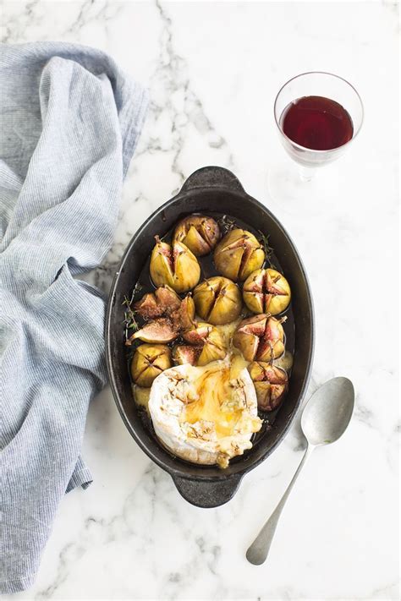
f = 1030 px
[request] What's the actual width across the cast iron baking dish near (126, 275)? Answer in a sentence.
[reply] My estimate is 19.3 centimetres.
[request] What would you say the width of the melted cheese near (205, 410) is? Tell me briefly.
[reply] Looks like 9.6 centimetres.
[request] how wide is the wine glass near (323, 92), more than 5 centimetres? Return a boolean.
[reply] True
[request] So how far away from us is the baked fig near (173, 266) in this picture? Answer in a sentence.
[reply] It's about 96.7 centimetres away.
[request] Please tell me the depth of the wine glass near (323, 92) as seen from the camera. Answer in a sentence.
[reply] It's about 101.0 centimetres away.
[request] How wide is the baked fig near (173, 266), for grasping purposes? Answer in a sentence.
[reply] It's about 4.5 centimetres across.
